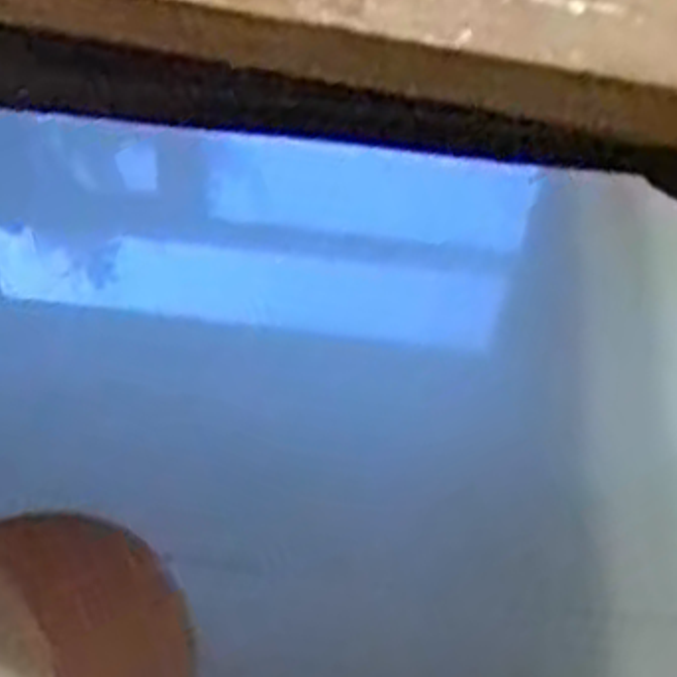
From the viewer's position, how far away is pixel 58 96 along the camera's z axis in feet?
1.429

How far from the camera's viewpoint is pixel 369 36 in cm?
29.9

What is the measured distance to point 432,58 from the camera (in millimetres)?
302

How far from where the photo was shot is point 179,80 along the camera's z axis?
42.8 centimetres

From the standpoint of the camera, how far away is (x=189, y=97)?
1.441 ft

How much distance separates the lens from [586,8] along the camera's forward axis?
1.007 ft

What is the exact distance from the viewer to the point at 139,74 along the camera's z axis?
0.425 m
